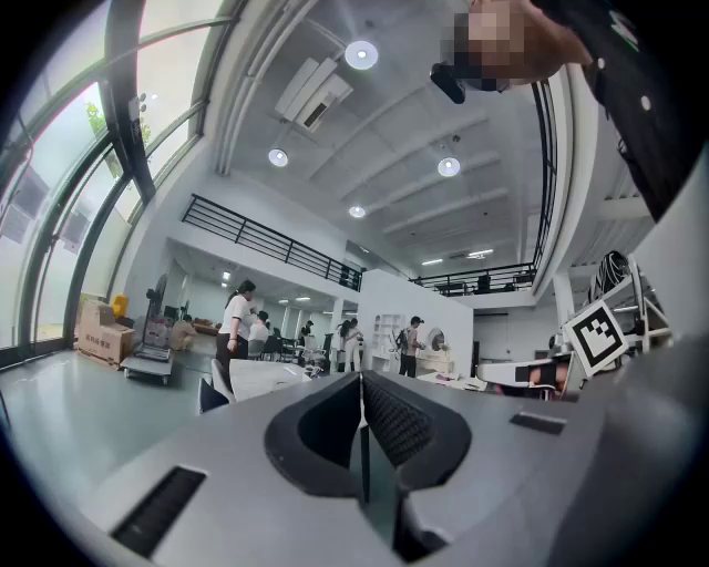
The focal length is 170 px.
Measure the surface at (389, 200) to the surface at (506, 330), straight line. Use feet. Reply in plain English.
Estimated: 20.1 ft.

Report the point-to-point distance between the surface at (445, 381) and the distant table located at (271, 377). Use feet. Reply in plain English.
Looks like 5.4 ft.

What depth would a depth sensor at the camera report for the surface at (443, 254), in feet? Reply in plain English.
Maybe 27.2 ft.

